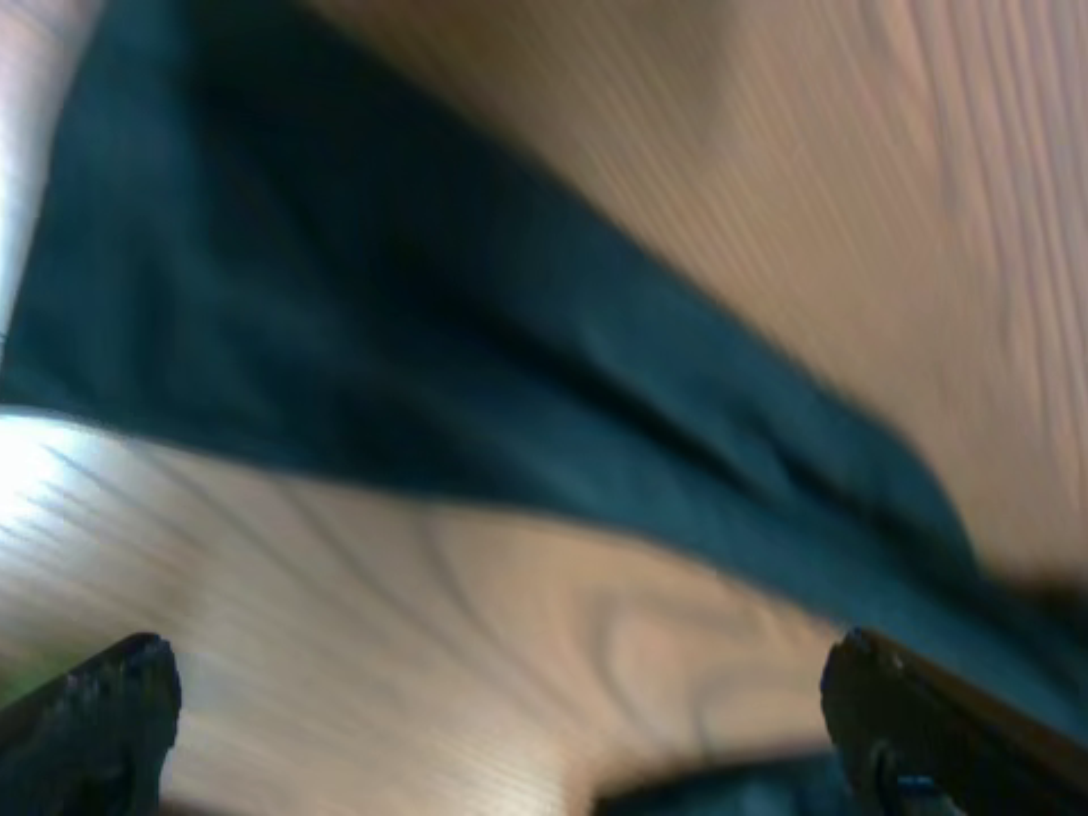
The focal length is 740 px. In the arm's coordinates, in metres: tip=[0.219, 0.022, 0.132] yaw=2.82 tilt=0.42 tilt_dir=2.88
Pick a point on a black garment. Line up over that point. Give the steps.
Black garment: pixel (329, 302)
Where the gripper would land: (297, 332)
Offset right in the picture ≈ 0.010 m
Offset up in the picture ≈ 0.009 m
Picture right, in the arm's axes = (cos(yaw), sin(yaw)) = (cos(2.82), sin(2.82)) = (-0.949, 0.316)
Picture up, in the arm's axes = (-sin(yaw), cos(yaw)) = (-0.316, -0.949)
Move = offset right × picture right + offset up × picture up = 0.010 × (-0.949, 0.316) + 0.009 × (-0.316, -0.949) = (-0.012, -0.005) m
Target = tip + move = (0.219, 0.022) + (-0.012, -0.005) = (0.207, 0.017) m
Length of the move = √((-0.012)² + (-0.005)²) = 0.013 m
Lined up before moving (within 0.02 m)? 0.013 < 0.02, so yes
